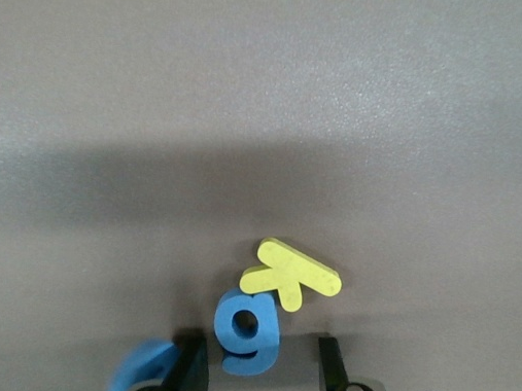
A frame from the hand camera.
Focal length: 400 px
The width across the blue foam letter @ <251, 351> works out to 2.3 centimetres.
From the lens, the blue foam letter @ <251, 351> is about 14.7 centimetres away.
